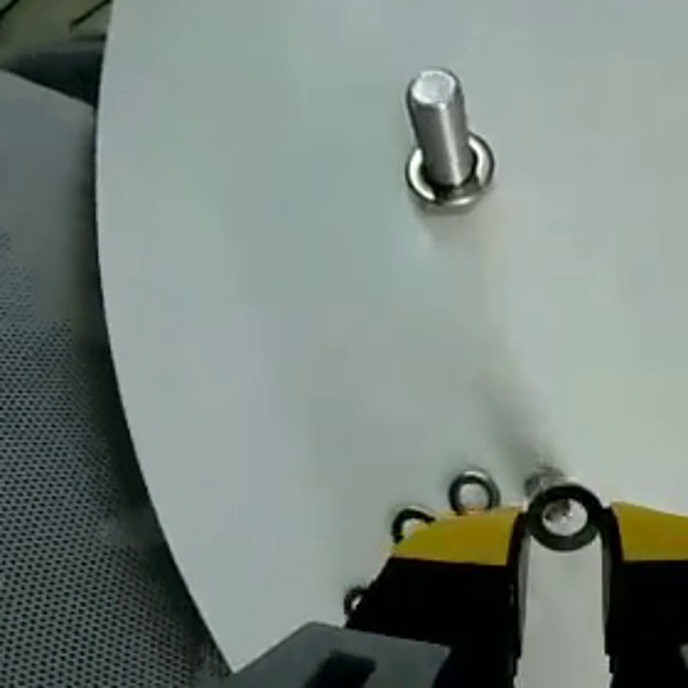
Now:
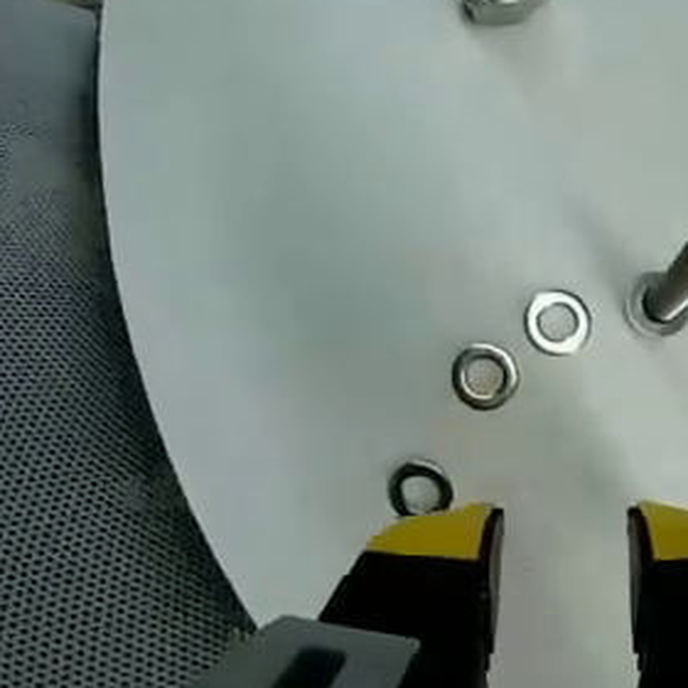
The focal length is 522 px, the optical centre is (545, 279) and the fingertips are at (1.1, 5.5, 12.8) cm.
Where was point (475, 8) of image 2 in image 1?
[424, 201]
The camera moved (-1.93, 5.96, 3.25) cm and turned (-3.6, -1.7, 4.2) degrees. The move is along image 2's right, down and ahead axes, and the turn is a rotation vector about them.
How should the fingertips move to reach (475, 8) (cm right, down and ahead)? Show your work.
Same point in image 1: (424, 201)
Lens distortion: too large to triangulate
Estimated depth ≈ 17.7 cm
Right of the camera ≈ -2.6 cm
Down from the camera ≈ -10.2 cm
Offset = (right, down, depth) - fingertips = (-2.6, -10.2, 17.7) - (1.1, 5.5, 12.8) = (-3.7, -15.7, 4.9) cm
Between the fingers? no
